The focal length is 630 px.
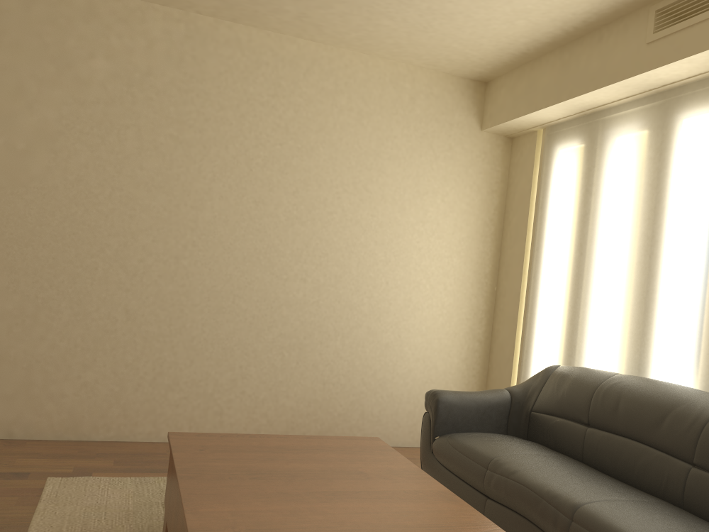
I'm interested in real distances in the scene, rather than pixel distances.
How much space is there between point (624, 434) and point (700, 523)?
0.68 metres

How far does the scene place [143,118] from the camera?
14.1 feet

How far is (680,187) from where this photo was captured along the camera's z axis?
355 cm

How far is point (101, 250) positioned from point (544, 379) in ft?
9.94

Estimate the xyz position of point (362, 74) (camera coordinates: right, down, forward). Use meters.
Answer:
(0.06, -1.47, 4.82)

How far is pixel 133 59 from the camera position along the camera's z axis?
4268 mm

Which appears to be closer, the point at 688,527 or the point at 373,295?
the point at 688,527

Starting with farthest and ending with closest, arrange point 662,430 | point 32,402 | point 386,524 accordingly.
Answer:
1. point 32,402
2. point 662,430
3. point 386,524

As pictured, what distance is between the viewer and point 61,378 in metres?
4.15

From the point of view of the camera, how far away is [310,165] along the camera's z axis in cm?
469

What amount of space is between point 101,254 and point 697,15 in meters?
3.90

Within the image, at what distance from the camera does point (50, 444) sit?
13.3 ft

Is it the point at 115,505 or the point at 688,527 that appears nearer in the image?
the point at 688,527

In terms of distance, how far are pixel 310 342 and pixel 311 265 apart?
1.90 feet

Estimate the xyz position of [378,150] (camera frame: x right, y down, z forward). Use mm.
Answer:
(190, -899, 4875)

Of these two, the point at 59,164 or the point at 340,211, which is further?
the point at 340,211

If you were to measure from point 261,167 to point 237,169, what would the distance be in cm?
18

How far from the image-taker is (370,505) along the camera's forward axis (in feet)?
7.32

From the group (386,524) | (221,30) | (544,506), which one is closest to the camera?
(386,524)

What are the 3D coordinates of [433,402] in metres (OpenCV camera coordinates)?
(0.48, 0.83, 3.84)

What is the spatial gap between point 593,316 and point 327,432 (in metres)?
2.10

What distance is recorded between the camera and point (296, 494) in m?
2.26

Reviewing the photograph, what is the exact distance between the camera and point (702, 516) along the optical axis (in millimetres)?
2689
